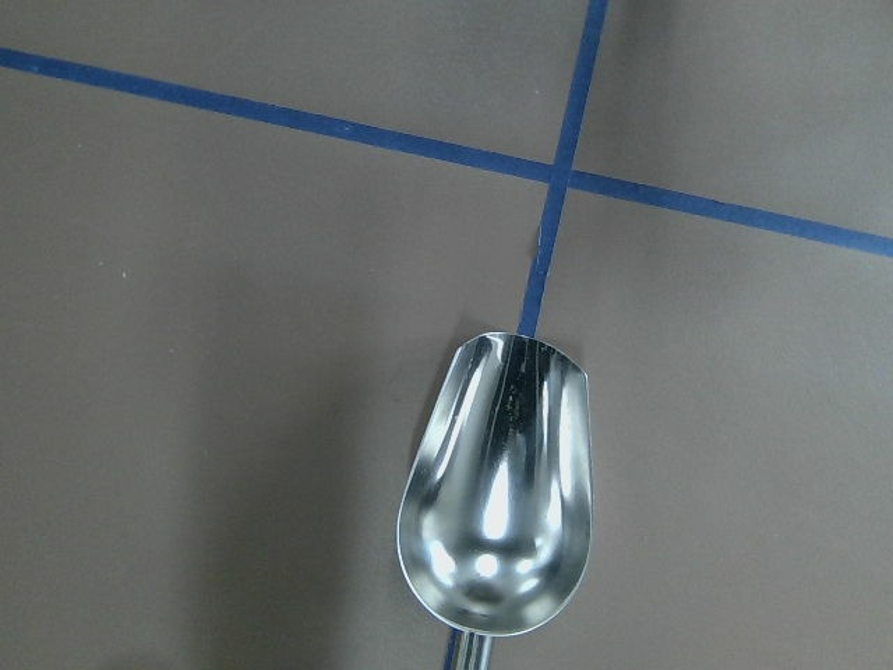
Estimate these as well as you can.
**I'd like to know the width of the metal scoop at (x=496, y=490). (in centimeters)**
9.6 cm.

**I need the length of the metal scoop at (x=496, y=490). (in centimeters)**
15.1 cm.

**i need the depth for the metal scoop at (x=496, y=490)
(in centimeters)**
33.2 cm.

